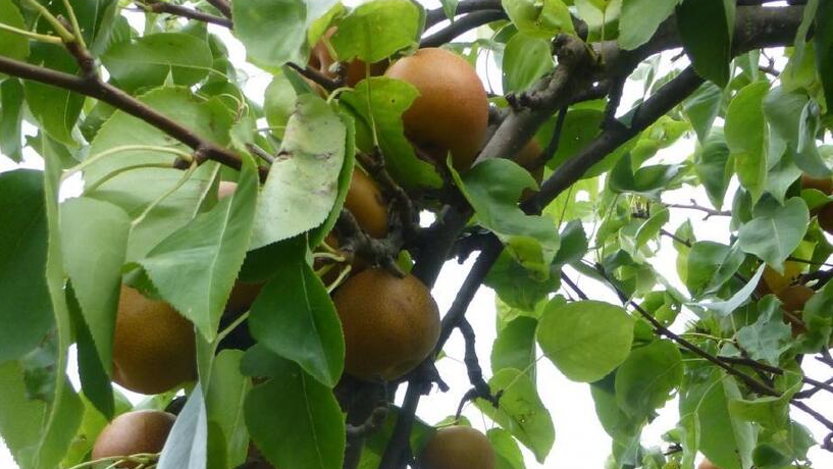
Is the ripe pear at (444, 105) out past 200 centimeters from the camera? nope
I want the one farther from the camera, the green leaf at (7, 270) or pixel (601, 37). pixel (601, 37)
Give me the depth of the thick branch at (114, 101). ~73.7 centimeters
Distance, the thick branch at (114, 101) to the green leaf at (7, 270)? ~9.9 centimeters
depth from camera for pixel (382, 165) ~87.9 centimeters
